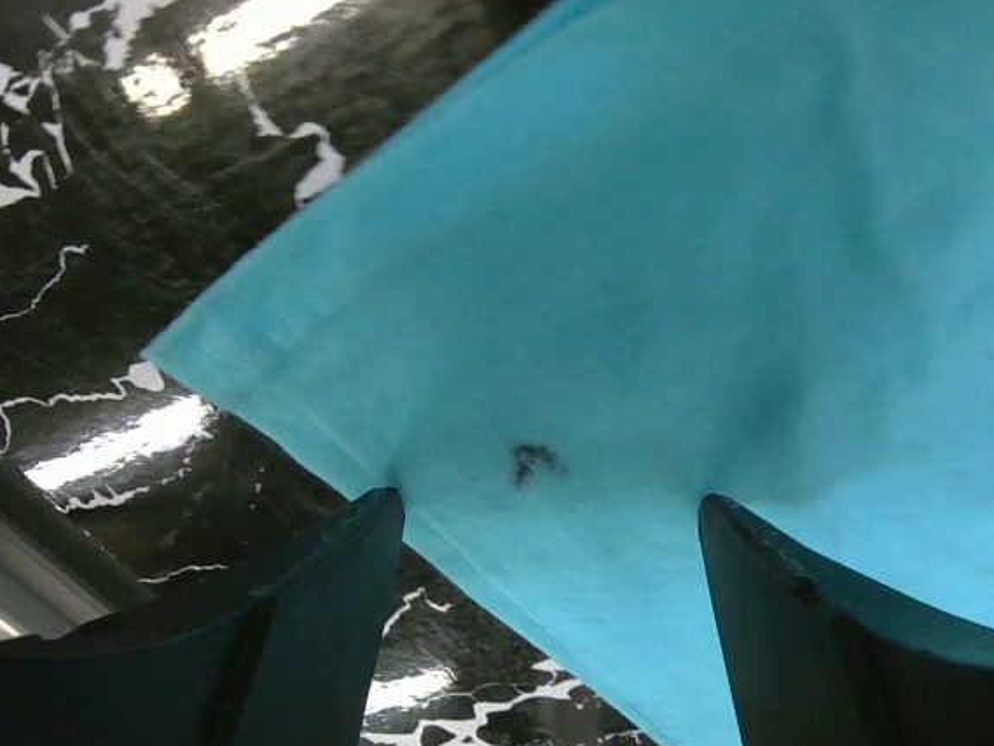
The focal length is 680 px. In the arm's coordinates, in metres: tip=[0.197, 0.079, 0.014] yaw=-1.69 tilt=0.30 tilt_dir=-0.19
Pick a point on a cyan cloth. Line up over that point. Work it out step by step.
Cyan cloth: at (767, 250)
Going straight down, the gripper lands at: (549, 491)
Gap right in the image ≈ 0.038 m
Gap up in the image ≈ 0.057 m
Image right, in the arm's axes = (cos(yaw), sin(yaw)) = (cos(-1.69), sin(-1.69)) = (-0.119, -0.993)
Image up, in the arm's axes = (-sin(yaw), cos(yaw)) = (0.993, -0.119)
Move = gap right × image right + gap up × image up = 0.038 × (-0.119, -0.993) + 0.057 × (0.993, -0.119) = (0.052, -0.045) m
Target = tip + move = (0.197, 0.079) + (0.052, -0.045) = (0.249, 0.034) m
Distance to move = √(0.052² + (-0.045)²) = 0.069 m
Lined up before moving (within 0.02 m)? 0.069 ≥ 0.02, so no
